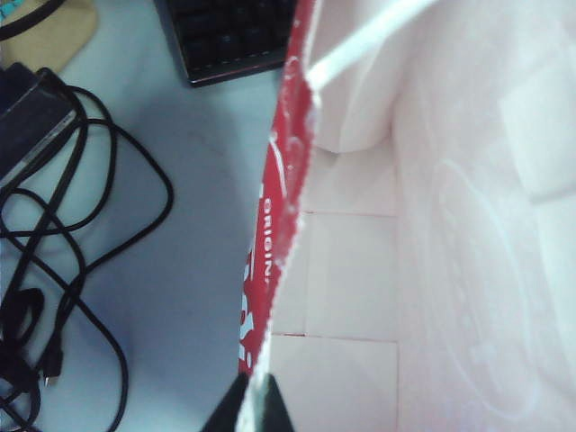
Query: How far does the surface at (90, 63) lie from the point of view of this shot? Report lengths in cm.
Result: 34.5 centimeters
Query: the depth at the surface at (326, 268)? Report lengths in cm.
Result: 31.6 centimeters
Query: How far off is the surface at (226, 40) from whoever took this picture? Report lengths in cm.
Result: 33.3 centimeters
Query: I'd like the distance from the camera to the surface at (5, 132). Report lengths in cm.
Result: 28.5 centimeters
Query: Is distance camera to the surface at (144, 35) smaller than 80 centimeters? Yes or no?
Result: yes
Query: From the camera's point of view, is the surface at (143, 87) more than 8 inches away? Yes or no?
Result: yes
